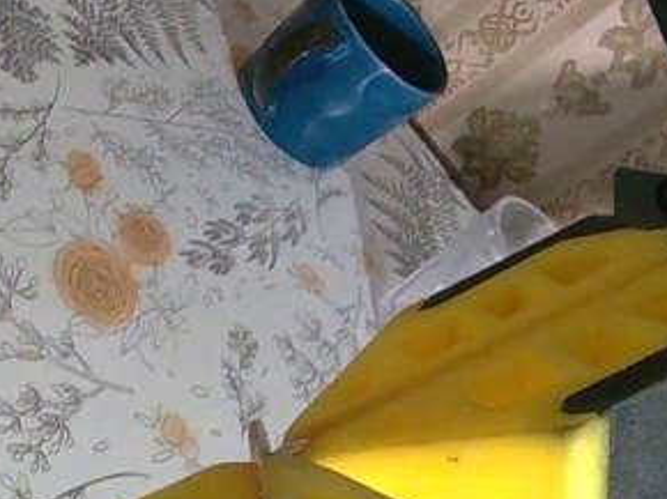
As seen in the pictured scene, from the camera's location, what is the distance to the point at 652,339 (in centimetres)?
10.4

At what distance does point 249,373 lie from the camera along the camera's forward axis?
402 millimetres

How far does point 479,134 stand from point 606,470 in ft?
1.94

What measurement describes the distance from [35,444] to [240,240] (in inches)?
6.54

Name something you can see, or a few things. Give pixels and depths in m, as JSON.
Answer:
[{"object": "cup", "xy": [341, 67], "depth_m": 0.461}]

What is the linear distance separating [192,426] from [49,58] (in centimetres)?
18.1

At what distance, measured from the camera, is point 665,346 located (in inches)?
4.00

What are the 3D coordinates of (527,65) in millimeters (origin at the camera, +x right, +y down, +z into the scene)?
(134, -128, 637)

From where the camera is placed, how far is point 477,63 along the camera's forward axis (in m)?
0.65

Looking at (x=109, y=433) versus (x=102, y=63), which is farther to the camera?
(x=102, y=63)

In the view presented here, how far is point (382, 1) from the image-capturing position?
1.671 ft

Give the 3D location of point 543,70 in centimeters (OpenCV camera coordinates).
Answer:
(14.4, -12.4, 63.4)

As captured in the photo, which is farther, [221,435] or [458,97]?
[458,97]

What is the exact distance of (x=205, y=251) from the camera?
42.0 centimetres

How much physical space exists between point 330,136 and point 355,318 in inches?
3.90

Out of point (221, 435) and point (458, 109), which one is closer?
point (221, 435)

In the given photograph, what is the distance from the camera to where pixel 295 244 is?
47.5 centimetres

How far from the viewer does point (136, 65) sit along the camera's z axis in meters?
0.45
